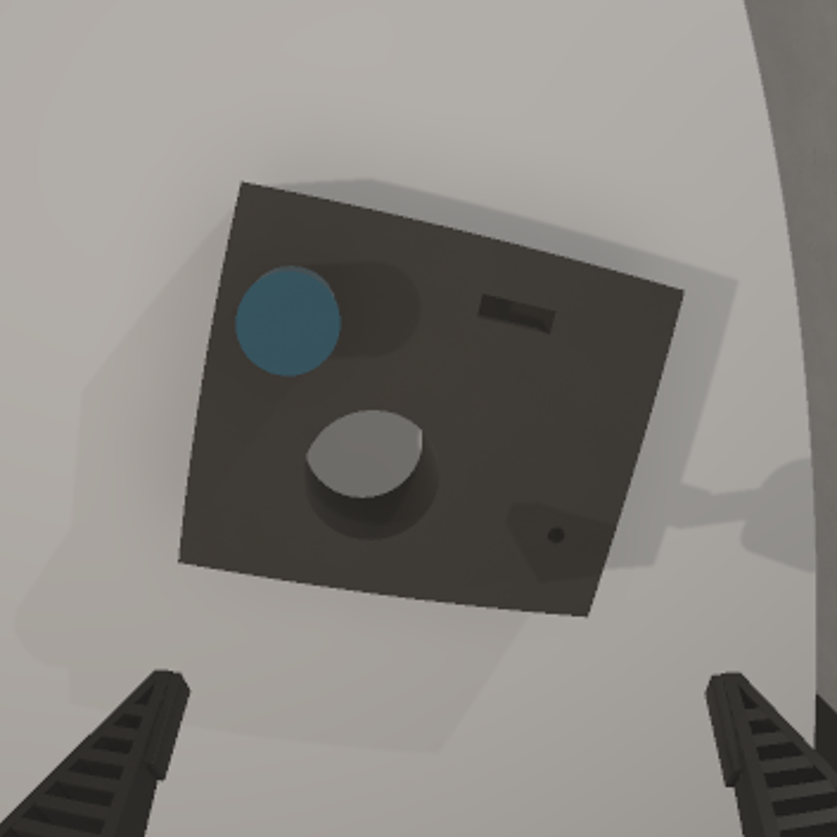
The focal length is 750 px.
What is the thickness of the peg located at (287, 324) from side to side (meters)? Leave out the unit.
0.03
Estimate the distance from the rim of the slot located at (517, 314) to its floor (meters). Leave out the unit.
0.01
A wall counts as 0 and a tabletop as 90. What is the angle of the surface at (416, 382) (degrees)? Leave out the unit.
90
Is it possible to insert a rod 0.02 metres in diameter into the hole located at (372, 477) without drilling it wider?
yes
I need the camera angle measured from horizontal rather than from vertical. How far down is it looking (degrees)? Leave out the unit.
73
